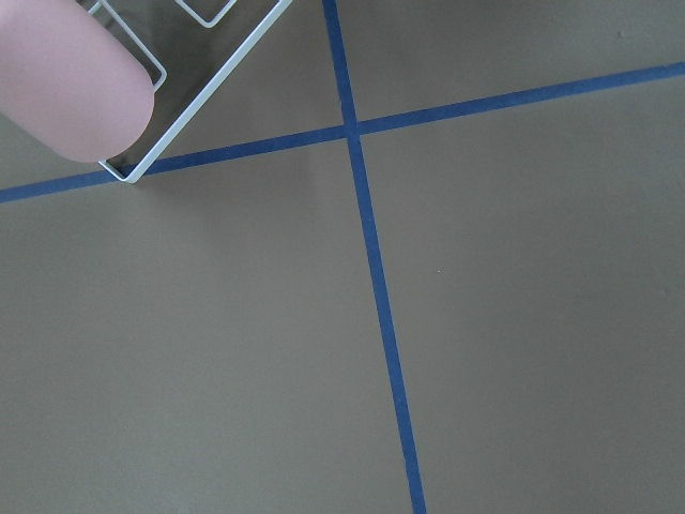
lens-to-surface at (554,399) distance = 14.7 inches
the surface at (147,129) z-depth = 14.8 inches
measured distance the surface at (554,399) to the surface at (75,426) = 14.5 inches
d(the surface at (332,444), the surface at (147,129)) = 10.9 inches
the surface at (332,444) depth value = 15.0 inches
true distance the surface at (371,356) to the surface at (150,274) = 7.1 inches
